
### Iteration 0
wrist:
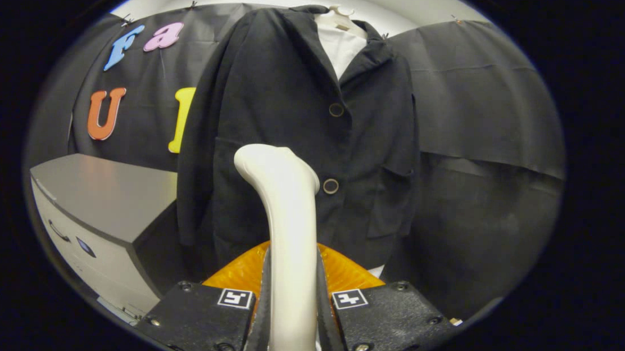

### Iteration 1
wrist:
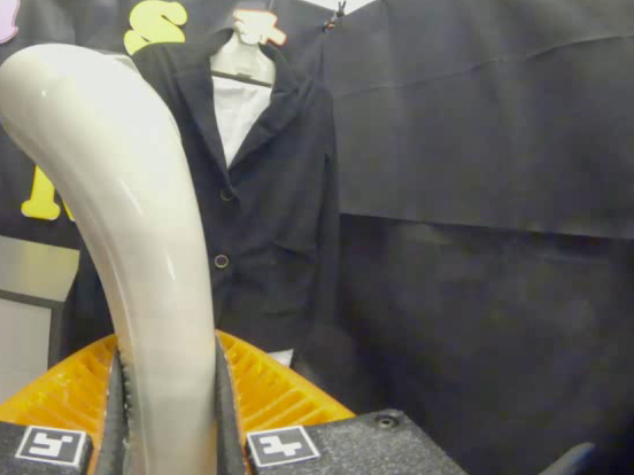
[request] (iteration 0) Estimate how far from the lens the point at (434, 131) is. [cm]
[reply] It's about 52.4 centimetres away.
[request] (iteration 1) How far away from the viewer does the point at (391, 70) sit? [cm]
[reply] It's 82.6 centimetres away.
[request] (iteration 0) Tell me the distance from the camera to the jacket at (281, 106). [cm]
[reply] 23.6 centimetres or so.
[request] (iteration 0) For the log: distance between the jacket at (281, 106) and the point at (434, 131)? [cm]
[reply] Roughly 56.3 centimetres.
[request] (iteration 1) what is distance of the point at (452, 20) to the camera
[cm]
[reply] 65.8 centimetres from the camera.
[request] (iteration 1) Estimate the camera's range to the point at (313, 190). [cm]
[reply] Close to 66.8 centimetres.
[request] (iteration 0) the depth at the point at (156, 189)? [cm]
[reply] Roughly 25.6 centimetres.
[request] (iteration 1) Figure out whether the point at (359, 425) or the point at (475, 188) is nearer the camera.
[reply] It's the point at (359, 425).
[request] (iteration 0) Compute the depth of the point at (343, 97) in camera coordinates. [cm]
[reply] Approximately 26.2 centimetres.
